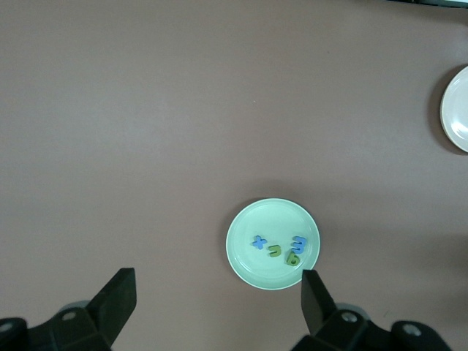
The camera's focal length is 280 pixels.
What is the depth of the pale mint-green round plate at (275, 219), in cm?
60.2
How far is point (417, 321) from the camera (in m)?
0.653
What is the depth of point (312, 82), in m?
0.600
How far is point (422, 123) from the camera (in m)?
0.616
